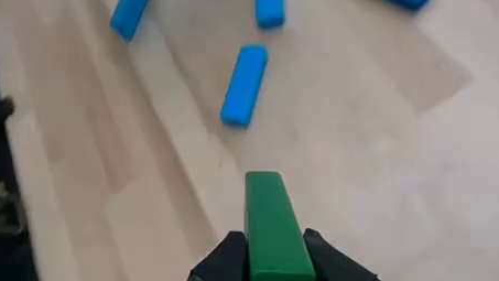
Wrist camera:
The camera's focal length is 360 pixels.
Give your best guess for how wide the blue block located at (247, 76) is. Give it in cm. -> 2.8 centimetres
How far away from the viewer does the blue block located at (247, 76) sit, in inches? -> 12.6 inches
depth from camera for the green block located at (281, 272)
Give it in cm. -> 7.6 centimetres
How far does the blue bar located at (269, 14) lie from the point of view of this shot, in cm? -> 33.1 centimetres
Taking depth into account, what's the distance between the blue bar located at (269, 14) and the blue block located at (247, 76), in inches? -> 2.6 inches
